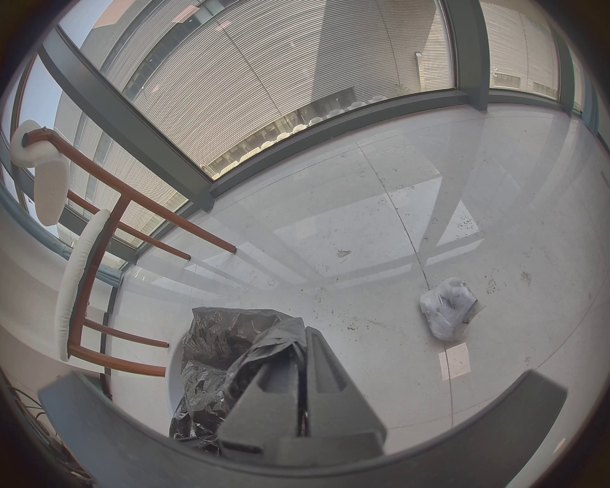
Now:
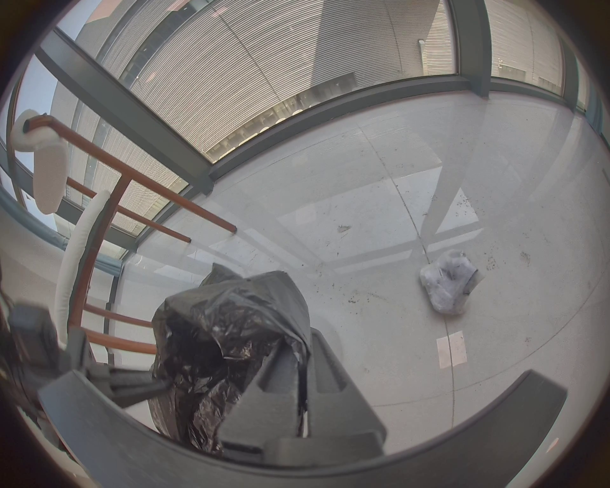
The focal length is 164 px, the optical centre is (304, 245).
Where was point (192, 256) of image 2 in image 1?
[192, 270]
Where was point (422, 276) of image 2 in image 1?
[421, 303]
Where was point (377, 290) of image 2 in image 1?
[376, 317]
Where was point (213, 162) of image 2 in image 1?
[215, 179]
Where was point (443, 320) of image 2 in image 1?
[442, 346]
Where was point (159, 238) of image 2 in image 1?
[160, 251]
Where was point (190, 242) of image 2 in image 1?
[189, 259]
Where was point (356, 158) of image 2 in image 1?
[356, 179]
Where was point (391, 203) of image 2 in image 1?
[392, 227]
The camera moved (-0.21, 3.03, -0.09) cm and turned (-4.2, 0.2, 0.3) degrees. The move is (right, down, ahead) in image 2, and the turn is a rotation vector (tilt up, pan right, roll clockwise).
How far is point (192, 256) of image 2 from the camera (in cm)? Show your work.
Same point in image 1: (192, 270)
Lens distortion: too large to triangulate
Estimated depth ≈ 65.3 cm
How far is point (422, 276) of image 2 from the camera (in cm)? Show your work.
Same point in image 1: (421, 303)
Lens distortion: too large to triangulate
Estimated depth ≈ 26.7 cm
